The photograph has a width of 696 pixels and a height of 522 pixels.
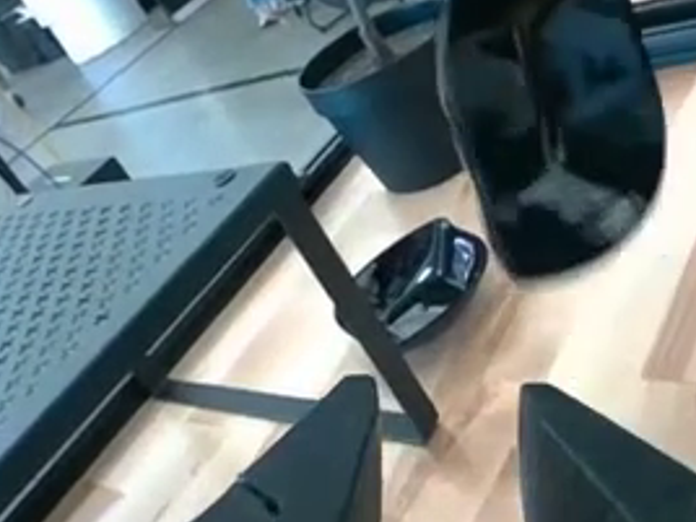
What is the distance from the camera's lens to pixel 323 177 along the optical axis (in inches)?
26.29

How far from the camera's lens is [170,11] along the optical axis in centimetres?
559.4

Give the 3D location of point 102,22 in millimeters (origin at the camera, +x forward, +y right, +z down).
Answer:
(5474, -1574, -1537)

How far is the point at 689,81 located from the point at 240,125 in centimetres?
311.5

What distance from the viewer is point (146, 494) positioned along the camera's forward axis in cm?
46.7

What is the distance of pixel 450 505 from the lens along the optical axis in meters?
0.355

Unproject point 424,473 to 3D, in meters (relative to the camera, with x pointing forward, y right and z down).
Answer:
(0.377, 0.035, 0.096)

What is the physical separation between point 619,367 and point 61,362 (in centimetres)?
23.4

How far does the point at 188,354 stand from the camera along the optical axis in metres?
0.566

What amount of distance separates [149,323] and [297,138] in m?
2.903

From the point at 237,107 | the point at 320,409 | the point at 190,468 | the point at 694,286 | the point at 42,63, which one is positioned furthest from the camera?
the point at 42,63

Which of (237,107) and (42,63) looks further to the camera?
(42,63)

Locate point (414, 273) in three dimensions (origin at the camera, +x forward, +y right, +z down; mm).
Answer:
(458, 36, 7)

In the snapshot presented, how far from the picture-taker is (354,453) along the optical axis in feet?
0.272

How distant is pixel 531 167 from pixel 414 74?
330 mm

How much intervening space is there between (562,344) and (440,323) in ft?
0.231

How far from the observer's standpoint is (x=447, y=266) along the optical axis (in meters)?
0.455

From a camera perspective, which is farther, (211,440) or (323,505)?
(211,440)

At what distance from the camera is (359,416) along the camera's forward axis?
0.304 ft

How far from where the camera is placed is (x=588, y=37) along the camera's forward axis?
230mm

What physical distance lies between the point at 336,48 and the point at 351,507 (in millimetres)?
567

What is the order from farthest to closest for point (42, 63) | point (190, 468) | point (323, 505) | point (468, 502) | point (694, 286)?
point (42, 63), point (190, 468), point (694, 286), point (468, 502), point (323, 505)

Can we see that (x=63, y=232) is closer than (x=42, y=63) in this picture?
Yes
